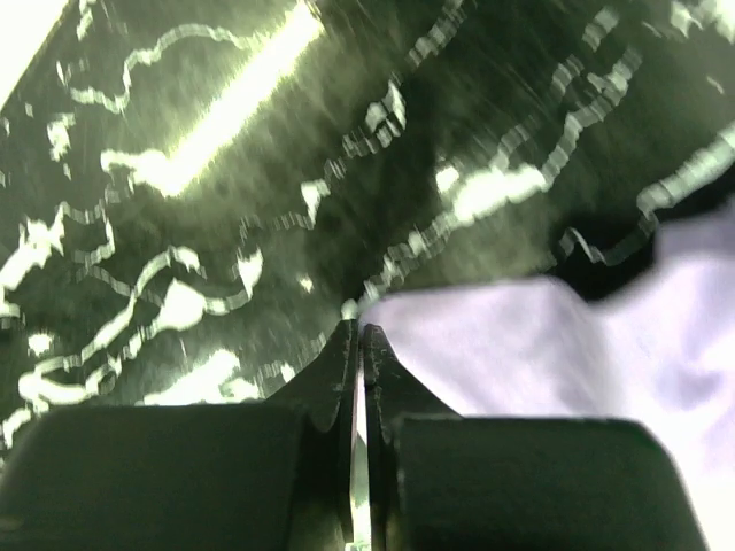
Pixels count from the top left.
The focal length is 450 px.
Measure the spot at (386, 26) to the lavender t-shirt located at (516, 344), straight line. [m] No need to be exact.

0.11 meters.

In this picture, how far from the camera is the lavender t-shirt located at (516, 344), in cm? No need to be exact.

16 centimeters.

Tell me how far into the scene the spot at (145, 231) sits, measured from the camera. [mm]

141 millimeters.

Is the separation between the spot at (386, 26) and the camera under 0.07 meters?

No.

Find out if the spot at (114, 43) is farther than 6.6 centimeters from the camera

Yes.

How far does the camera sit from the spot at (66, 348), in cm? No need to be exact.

16 centimeters.

